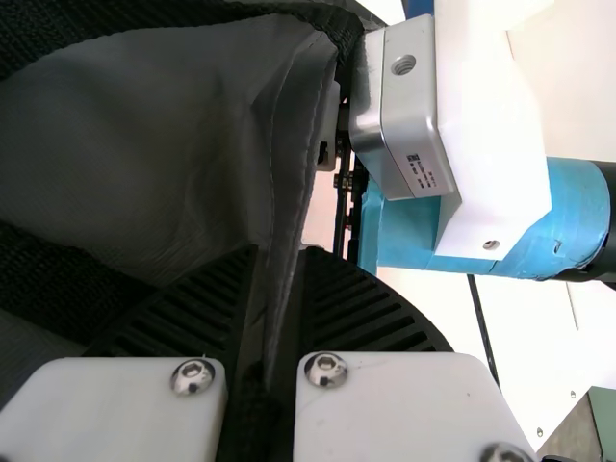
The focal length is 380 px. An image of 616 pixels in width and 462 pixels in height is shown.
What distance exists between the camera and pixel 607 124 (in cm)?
61.5

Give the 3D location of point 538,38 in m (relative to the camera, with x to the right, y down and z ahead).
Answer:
(0.419, -0.340, 0.676)

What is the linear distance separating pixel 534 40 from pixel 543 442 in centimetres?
68.3

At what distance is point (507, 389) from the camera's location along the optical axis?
54.6 cm

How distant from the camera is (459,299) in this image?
50.7 cm

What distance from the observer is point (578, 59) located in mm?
632

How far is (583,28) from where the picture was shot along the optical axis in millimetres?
622

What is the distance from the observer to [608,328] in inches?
26.22

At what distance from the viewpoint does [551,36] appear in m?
0.659

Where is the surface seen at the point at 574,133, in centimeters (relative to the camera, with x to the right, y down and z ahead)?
(46.8, -16.1, 65.4)

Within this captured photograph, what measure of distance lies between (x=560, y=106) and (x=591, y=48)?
9.5 centimetres

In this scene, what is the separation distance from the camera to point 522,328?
59.2cm

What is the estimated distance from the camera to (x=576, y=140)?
0.654m

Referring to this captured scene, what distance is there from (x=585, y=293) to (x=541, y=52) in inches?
17.63

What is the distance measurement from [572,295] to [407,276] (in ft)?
1.497

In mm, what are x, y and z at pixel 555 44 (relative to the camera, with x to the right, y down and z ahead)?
(437, -318, 656)

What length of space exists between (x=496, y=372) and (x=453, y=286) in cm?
15.3

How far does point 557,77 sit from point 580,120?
0.088 metres
